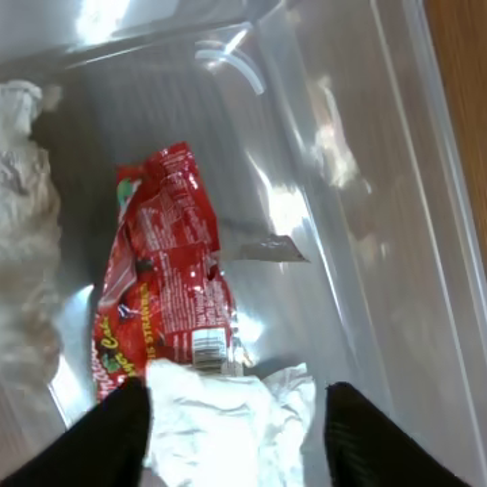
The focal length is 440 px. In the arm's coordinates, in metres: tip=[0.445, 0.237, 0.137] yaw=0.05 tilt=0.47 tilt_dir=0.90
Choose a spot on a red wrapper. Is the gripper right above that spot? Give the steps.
Red wrapper: pixel (165, 271)
Going straight down, the gripper lands at: (158, 291)
Gap right in the picture ≈ 0.002 m
Gap up in the picture ≈ 0.010 m
Picture right, in the arm's axes = (cos(yaw), sin(yaw)) = (cos(0.05), sin(0.05)) = (0.999, 0.050)
Picture up, in the arm's axes = (-sin(yaw), cos(yaw)) = (-0.050, 0.999)
Move = gap right * picture right + gap up * picture up = 0.002 * (0.999, 0.050) + 0.010 * (-0.050, 0.999) = (0.001, 0.010) m
New position = tip + move = (0.445, 0.237) + (0.001, 0.010) = (0.446, 0.247) m
Distance to move = sqrt(0.001^2 + 0.010^2) = 0.010 m
Lined up (within 0.02 m)? 0.010 < 0.02, so yes
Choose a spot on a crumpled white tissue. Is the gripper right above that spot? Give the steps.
Crumpled white tissue: pixel (226, 414)
Going straight down, the gripper lands at: (158, 291)
Gap right in the picture ≈ 0.028 m
Gap up in the picture ≈ -0.056 m
Picture right, in the arm's axes = (cos(yaw), sin(yaw)) = (cos(0.05), sin(0.05)) = (0.999, 0.050)
Picture up, in the arm's axes = (-sin(yaw), cos(yaw)) = (-0.050, 0.999)
Move = gap right * picture right + gap up * picture up = 0.028 * (0.999, 0.050) + (-0.056) * (-0.050, 0.999) = (0.031, -0.055) m
New position = tip + move = (0.445, 0.237) + (0.031, -0.055) = (0.476, 0.182) m
Distance to move = sqrt(0.031^2 + (-0.055)^2) = 0.063 m
Lined up (within 0.02 m)? 0.063 >= 0.02, so no
